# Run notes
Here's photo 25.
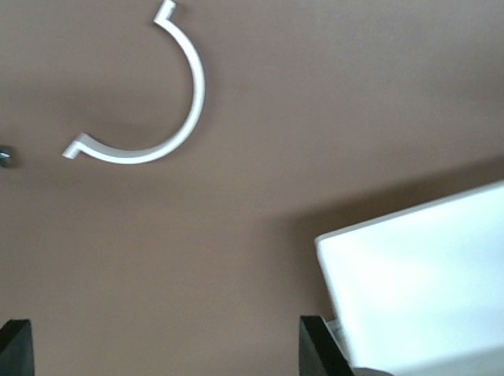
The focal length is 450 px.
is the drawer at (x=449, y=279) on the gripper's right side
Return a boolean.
True
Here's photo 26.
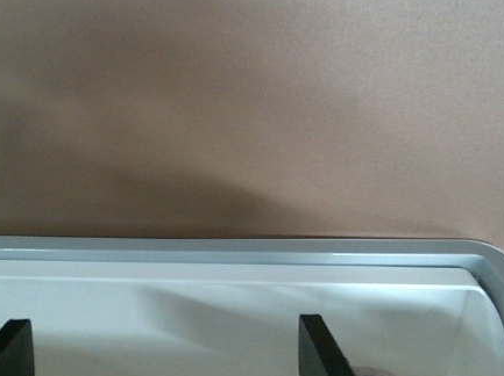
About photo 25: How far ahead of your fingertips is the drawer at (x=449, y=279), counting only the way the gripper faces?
Something like 27.1 cm.
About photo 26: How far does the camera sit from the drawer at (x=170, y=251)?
Around 18.8 cm.
